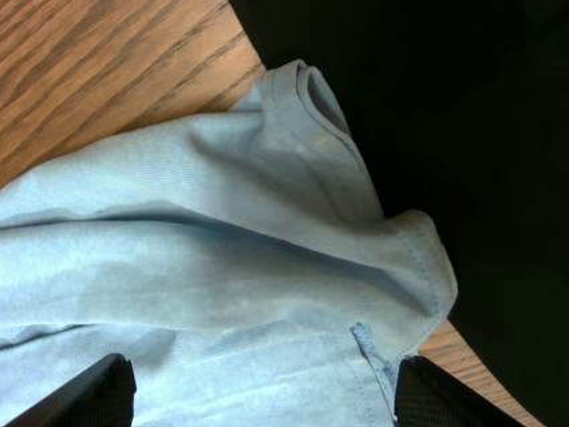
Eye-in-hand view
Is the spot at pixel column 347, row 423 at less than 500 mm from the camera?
Yes

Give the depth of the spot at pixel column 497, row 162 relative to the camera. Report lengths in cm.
15 cm

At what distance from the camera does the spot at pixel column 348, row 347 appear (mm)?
198 mm

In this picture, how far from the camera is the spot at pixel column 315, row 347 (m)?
0.20 m

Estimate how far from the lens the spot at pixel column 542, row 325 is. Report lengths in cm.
18 cm

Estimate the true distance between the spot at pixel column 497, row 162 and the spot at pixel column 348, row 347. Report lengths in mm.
102 mm

